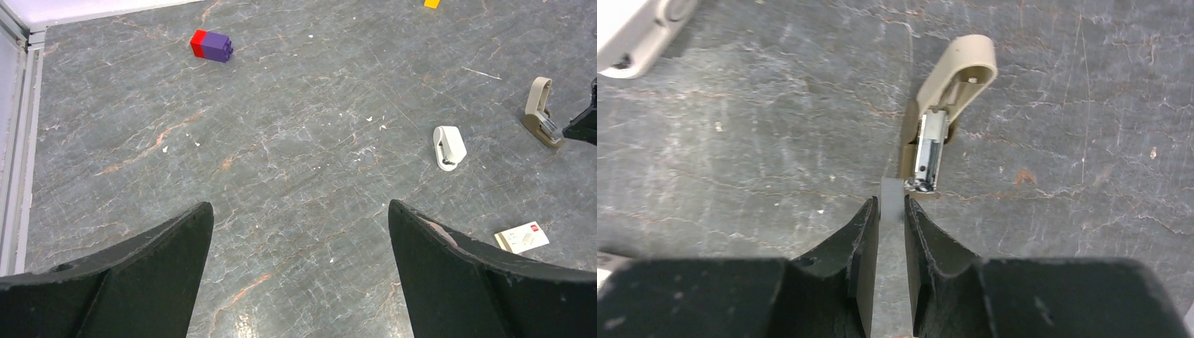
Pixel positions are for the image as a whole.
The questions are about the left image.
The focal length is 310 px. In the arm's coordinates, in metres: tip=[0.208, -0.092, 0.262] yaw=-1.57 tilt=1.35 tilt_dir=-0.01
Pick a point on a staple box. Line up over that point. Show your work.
Staple box: at (522, 238)
Going straight down, the gripper lands at: (299, 277)
Gap right in the picture ≈ 0.286 m
Gap up in the picture ≈ 0.043 m
Picture right, in the arm's axes = (cos(yaw), sin(yaw)) = (cos(-1.57), sin(-1.57)) = (0.001, -1.000)
Picture up, in the arm's axes = (-sin(yaw), cos(yaw)) = (1.000, 0.001)
Move = gap right × picture right + gap up × picture up = 0.286 × (0.001, -1.000) + 0.043 × (1.000, 0.001) = (0.043, -0.286) m
New position = tip + move = (0.208, -0.092) + (0.043, -0.286) = (0.251, -0.378) m
Distance to move = √(0.043² + (-0.286)²) = 0.289 m
Lined up before the move (within 0.02 m)? 0.289 ≥ 0.02, so no
